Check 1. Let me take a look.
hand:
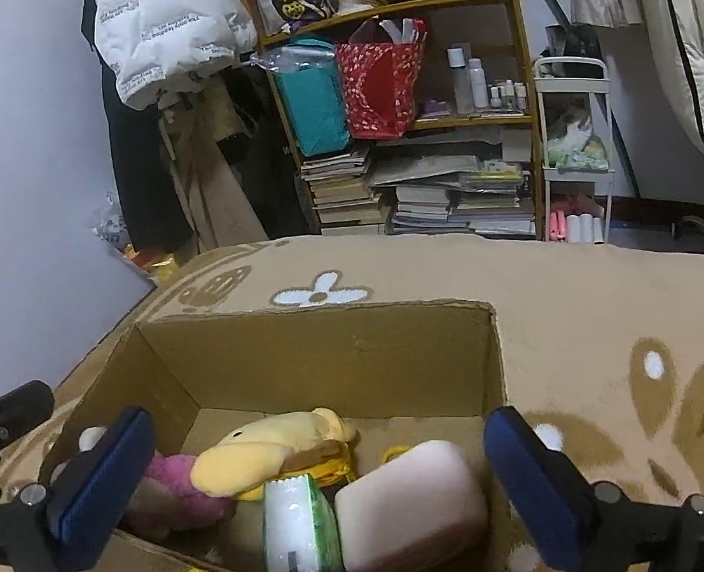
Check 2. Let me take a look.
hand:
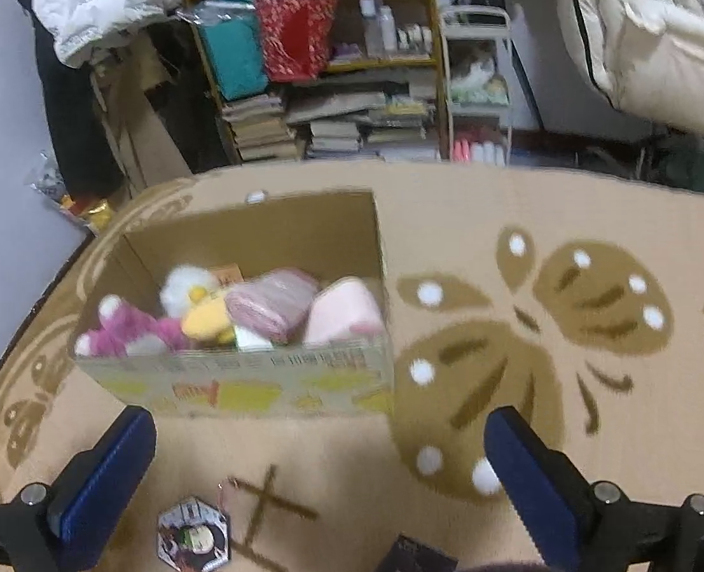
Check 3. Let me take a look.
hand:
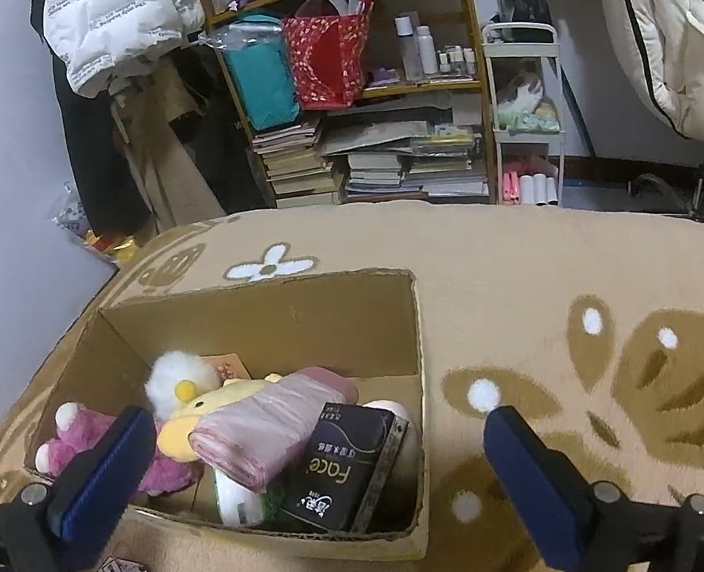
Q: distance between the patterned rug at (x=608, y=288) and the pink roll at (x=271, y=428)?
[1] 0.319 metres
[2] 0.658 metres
[1] 0.319 metres
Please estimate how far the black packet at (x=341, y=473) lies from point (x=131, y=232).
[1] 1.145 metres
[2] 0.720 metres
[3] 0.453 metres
[1] 1.145 metres
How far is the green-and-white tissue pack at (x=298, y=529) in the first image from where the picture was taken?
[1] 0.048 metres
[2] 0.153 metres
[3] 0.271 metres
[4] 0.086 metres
[2] 0.153 metres
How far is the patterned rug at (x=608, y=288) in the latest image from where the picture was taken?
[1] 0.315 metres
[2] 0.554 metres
[1] 0.315 metres
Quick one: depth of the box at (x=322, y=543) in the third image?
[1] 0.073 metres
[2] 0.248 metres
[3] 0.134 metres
[3] 0.134 metres
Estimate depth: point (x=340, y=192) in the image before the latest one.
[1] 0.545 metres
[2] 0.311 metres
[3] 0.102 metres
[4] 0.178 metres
[2] 0.311 metres
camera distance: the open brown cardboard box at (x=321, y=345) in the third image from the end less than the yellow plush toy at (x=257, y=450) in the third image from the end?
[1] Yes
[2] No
[2] No
